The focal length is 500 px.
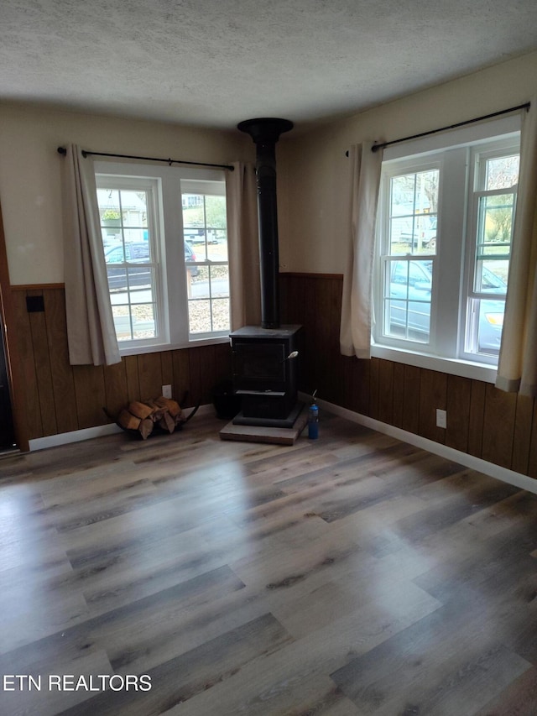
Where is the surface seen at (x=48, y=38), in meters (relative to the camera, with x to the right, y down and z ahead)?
(-1.09, -1.59, 2.47)

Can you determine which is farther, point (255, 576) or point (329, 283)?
point (329, 283)

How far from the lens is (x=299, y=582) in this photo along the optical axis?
227 centimetres

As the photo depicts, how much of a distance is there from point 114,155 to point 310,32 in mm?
2042

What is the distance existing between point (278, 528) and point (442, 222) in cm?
231

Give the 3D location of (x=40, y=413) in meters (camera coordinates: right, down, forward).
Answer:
(-1.79, 0.43, 3.90)

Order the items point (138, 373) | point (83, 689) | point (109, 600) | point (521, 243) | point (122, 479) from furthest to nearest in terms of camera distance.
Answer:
point (138, 373) → point (122, 479) → point (521, 243) → point (109, 600) → point (83, 689)

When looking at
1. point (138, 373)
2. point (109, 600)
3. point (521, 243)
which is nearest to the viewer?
point (109, 600)

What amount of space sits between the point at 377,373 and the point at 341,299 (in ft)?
2.45

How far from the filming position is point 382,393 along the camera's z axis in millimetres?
4090

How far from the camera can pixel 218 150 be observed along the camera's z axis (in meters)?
4.43

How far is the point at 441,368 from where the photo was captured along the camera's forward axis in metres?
3.52

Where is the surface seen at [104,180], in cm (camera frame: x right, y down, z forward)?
(-133, -144, 404)

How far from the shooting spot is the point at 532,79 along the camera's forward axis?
2.80 meters

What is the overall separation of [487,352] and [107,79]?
9.81 feet

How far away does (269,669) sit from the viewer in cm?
180

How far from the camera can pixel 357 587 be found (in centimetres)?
223

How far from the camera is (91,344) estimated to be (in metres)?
3.92

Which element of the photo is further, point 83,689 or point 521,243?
point 521,243

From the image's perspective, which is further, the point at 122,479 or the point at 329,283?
the point at 329,283

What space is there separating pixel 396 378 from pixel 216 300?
72.0 inches

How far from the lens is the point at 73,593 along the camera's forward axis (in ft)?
7.34

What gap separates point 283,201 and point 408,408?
236 cm
